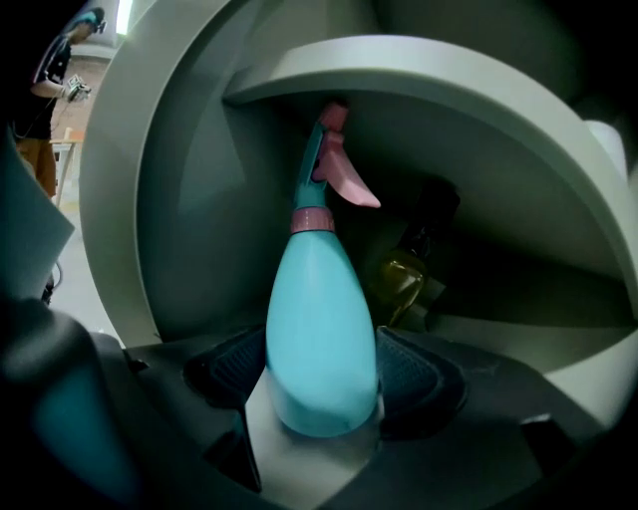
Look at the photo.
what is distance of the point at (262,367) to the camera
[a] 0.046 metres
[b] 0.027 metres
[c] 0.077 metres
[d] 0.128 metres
c
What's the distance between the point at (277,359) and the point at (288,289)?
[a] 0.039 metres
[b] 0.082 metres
a
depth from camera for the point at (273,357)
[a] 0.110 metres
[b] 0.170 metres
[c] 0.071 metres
c
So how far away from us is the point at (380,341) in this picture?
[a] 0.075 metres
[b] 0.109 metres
a
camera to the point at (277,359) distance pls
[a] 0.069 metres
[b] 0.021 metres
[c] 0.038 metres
a
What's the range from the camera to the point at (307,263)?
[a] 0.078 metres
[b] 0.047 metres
a
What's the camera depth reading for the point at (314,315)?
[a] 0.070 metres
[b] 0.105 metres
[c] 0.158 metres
a
